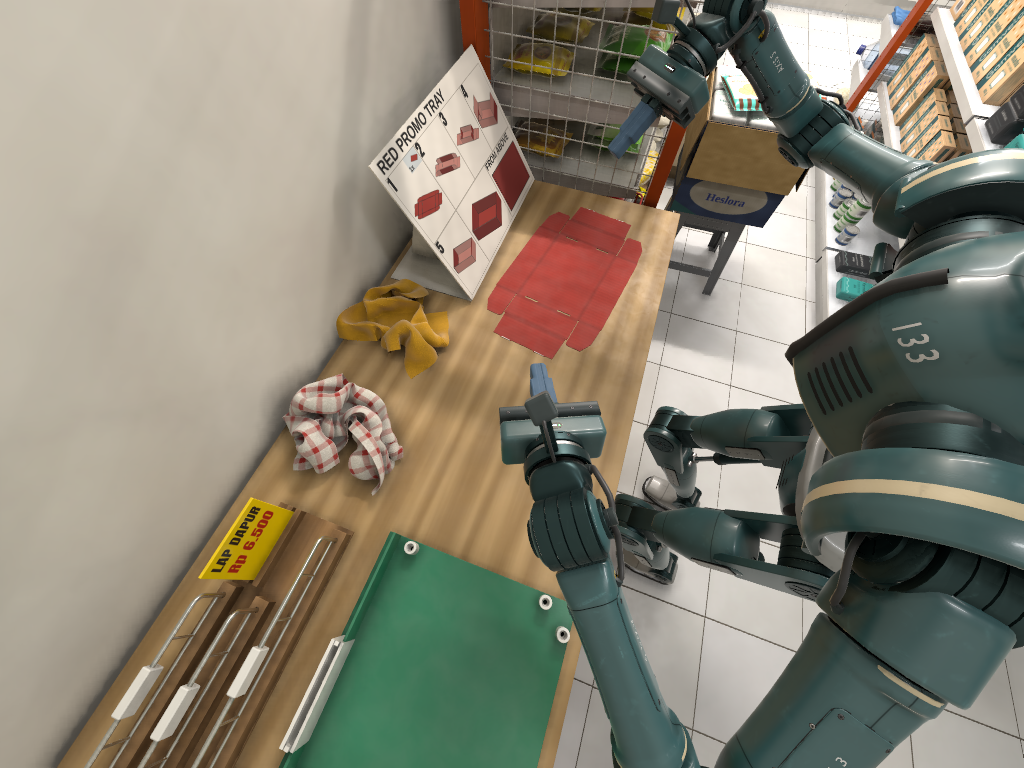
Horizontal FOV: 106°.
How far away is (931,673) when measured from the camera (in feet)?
0.89

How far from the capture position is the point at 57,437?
388 mm

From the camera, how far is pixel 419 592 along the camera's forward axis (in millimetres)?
565

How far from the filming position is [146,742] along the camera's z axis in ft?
1.57

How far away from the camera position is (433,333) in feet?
2.43

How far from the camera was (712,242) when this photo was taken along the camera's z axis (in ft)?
6.56

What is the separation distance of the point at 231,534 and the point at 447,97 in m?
0.81

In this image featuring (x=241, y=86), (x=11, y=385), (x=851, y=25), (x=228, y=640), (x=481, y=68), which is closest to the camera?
(x=11, y=385)

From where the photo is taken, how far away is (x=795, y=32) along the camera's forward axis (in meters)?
3.14

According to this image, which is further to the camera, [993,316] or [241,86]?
[241,86]

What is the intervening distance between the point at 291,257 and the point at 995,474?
0.79 meters

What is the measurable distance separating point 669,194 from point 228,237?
231.9 cm

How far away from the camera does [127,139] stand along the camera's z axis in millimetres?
369

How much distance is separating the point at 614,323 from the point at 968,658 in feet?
2.04

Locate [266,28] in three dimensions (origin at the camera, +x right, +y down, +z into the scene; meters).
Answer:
(-0.291, -0.421, 0.460)

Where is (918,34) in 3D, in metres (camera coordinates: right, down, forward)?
(2.005, -1.724, 1.915)

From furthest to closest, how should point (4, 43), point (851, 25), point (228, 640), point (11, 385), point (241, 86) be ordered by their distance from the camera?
point (851, 25) → point (228, 640) → point (241, 86) → point (11, 385) → point (4, 43)

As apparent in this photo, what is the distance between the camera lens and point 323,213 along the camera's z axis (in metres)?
0.64

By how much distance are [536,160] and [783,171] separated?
0.83 meters

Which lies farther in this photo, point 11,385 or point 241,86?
point 241,86

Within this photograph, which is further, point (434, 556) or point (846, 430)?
point (434, 556)

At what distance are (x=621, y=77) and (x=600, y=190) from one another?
0.796 ft

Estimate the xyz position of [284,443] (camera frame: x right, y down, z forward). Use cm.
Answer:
(-39.5, 10.3, 67.3)
